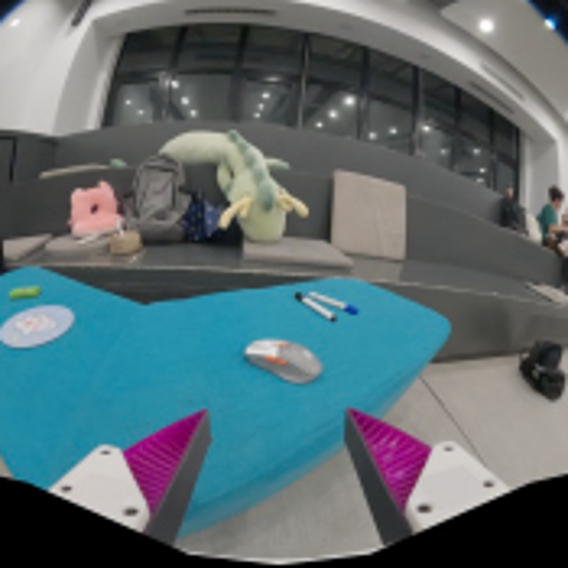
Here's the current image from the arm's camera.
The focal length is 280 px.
(1) Say which is nearer to the lens: the surface at <154, 141> or the surface at <183, 160>.
Solution: The surface at <183, 160>
(2) depth from camera for the surface at <37, 309>
Use cm. No need to be exact. Say it as you would aloud.
Solution: Forty-eight centimetres
(3) Depth reading at the surface at <374, 150>? Use cm. No need to be exact. Say it as you would aloud.
Solution: Two hundred four centimetres
(4) Calculate the distance from the surface at <394, 141> to the surface at <374, 150>. Use cm. No need to be exact. Say it as you would aloud.
Solution: One hundred twenty-eight centimetres
(5) How far apart, point to point, are the surface at <154, 141> and the surface at <202, 348>? Use cm. No need to be exact. Say it as you would aloud.
Solution: One hundred ninety-two centimetres
